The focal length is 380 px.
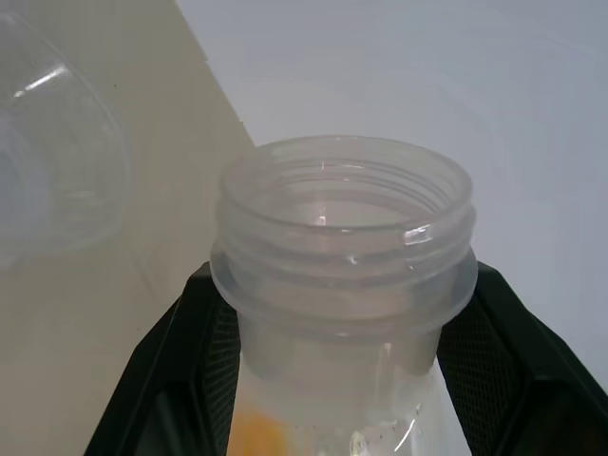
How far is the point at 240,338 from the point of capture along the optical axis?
0.07m

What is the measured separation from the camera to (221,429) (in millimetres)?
70

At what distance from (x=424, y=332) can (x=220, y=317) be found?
0.04 meters

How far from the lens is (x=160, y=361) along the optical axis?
61mm

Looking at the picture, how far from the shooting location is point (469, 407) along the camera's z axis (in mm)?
69

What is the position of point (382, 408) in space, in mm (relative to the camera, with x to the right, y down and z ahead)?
(19, 41, 84)

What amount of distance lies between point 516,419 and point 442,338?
0.02 m

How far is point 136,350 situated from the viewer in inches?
2.45

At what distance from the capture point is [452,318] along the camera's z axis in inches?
2.95

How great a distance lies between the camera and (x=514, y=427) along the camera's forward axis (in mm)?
60

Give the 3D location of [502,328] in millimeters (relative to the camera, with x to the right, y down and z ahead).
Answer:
(35, 17, 63)

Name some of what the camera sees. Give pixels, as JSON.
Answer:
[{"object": "clear flask", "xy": [344, 250]}]

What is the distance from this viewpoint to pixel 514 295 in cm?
7.0

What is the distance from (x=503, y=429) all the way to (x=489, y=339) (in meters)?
0.01

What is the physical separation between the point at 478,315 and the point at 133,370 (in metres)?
0.06
